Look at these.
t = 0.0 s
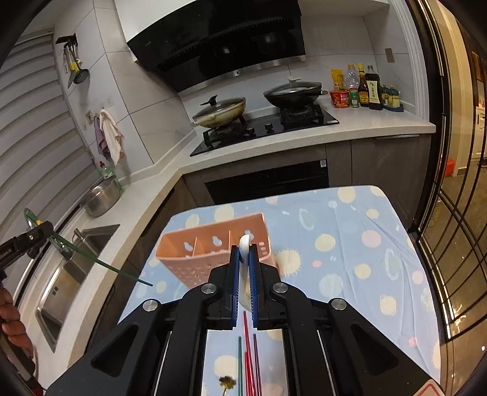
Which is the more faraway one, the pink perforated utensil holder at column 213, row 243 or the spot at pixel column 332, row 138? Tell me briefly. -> The spot at pixel column 332, row 138 lies farther out.
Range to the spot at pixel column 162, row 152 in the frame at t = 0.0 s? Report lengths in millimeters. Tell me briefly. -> 968 millimetres.
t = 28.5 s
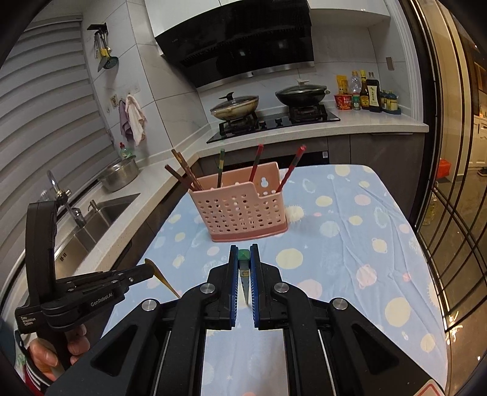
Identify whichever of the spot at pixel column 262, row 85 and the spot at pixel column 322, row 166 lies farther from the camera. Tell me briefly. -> The spot at pixel column 262, row 85 sits farther back.
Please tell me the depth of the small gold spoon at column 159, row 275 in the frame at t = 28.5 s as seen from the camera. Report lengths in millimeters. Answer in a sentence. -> The small gold spoon at column 159, row 275 in the frame at t = 28.5 s sits about 210 millimetres away.
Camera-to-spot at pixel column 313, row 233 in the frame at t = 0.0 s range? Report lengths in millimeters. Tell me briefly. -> Estimated at 403 millimetres.
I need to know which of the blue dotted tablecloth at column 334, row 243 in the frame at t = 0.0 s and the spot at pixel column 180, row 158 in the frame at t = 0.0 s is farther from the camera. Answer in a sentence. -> The spot at pixel column 180, row 158 in the frame at t = 0.0 s lies farther out.
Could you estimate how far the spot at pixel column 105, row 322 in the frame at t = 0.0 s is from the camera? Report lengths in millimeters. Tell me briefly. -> 352 millimetres from the camera.
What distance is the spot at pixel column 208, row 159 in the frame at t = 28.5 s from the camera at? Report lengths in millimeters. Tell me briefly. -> Roughly 995 millimetres from the viewpoint.
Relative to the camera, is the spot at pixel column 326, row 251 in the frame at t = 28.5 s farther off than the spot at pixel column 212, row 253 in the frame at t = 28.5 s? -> no
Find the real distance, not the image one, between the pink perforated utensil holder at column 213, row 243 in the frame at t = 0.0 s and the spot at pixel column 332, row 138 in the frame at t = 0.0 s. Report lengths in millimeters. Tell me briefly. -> About 638 millimetres apart.
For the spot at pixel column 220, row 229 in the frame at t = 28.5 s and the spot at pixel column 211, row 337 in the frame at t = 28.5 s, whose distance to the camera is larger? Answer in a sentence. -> I'd go with the spot at pixel column 220, row 229 in the frame at t = 28.5 s.
